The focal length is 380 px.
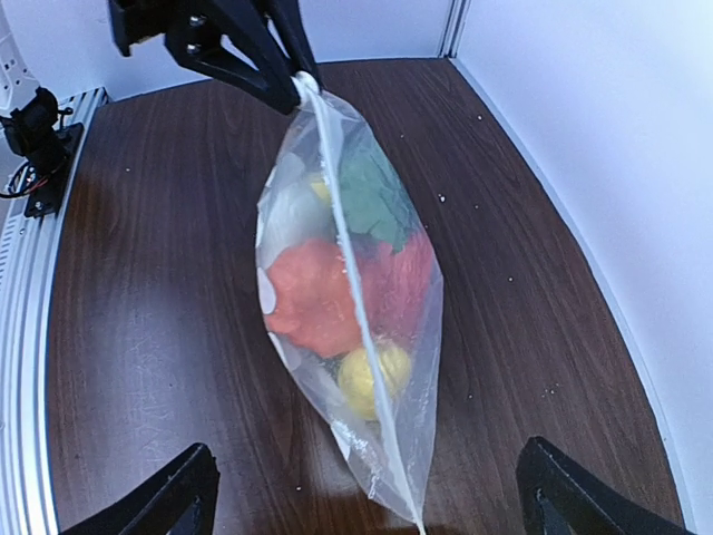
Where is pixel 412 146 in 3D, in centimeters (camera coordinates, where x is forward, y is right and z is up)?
(53.3, 7.4, 17.3)

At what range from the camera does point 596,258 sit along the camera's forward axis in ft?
1.539

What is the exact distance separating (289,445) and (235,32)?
32.7cm

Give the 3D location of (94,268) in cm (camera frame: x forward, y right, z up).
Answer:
(38.9, -33.3, -0.4)

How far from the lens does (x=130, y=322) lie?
0.362 m

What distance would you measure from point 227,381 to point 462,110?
1.791ft

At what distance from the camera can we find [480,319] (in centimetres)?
40.5

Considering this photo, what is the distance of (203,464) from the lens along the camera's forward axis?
0.085m

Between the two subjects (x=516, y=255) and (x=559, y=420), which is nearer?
(x=559, y=420)

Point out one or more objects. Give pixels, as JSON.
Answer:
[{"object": "zipper", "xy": [354, 262]}, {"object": "food", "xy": [318, 292]}]

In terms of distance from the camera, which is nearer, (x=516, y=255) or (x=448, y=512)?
(x=448, y=512)

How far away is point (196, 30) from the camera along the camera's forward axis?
13.9 centimetres

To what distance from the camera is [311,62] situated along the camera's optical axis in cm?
15.1

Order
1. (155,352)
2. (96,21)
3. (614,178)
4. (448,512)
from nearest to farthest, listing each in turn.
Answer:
1. (448,512)
2. (155,352)
3. (614,178)
4. (96,21)

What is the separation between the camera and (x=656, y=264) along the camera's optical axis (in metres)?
0.372

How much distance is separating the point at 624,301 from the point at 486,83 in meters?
0.468

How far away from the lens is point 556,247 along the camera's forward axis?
46.8 cm

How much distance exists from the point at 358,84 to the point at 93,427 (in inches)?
24.89
